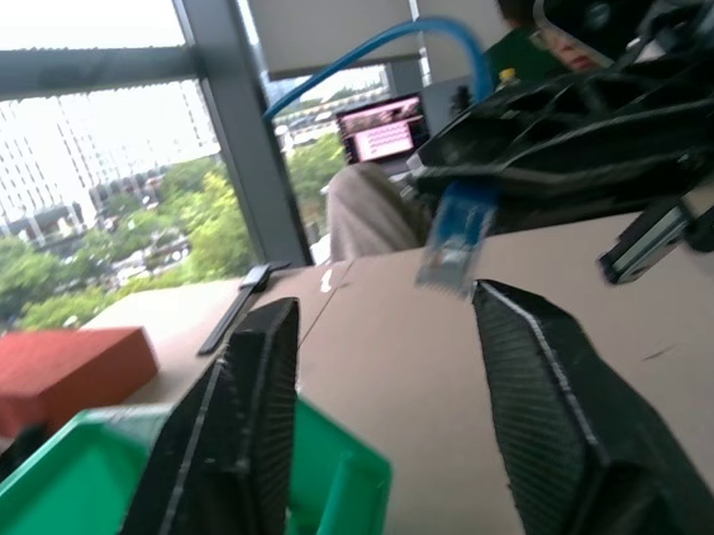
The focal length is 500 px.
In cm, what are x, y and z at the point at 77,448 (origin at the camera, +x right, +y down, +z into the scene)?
(-15.5, 10.1, 26.6)

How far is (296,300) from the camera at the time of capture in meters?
0.096

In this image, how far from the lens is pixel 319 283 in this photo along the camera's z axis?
667 millimetres

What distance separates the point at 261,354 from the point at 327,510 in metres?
0.154

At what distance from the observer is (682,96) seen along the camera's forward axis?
10.7 cm

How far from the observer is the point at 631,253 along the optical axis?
143 mm

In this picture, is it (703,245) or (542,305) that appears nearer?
(542,305)

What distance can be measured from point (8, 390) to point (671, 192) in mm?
524

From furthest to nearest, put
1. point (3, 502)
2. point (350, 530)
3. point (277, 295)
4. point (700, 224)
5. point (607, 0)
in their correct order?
1. point (277, 295)
2. point (3, 502)
3. point (350, 530)
4. point (607, 0)
5. point (700, 224)

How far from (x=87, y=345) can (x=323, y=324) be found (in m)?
0.247

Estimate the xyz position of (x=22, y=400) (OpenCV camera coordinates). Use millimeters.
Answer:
(-293, 116, 419)

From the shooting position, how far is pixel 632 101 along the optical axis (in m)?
0.106

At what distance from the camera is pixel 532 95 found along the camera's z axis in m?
0.110

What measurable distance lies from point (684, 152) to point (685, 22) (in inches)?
1.48

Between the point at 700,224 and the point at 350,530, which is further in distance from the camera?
the point at 350,530

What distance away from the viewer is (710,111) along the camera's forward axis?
10.5cm

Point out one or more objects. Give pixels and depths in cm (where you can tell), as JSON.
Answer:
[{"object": "blue cable", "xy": [355, 60]}, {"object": "green bin", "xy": [346, 483], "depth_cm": 21.1}, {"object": "tan tabletop", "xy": [442, 421]}, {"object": "red block", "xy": [43, 369], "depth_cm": 47.1}]

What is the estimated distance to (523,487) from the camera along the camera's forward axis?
7.4 centimetres
